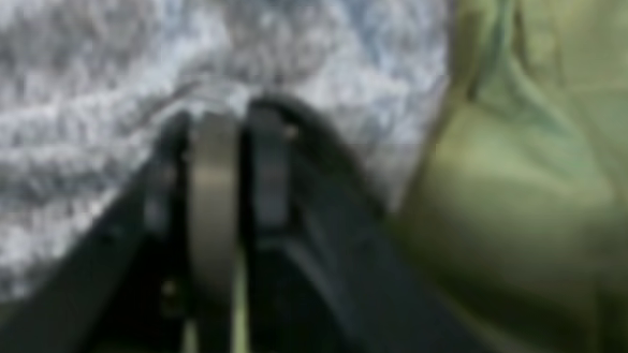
**Question:** Tell me the distance between the camera and the spot at pixel x=539, y=126.
**Answer:** 18.6 centimeters

**Question:** For this image, determine the depth of the spot at pixel x=461, y=111.
**Answer:** 19.1 centimeters

**Question:** I'd like to know the distance between the spot at pixel x=498, y=224 and the spot at pixel x=330, y=244.
**Answer:** 10.8 centimeters

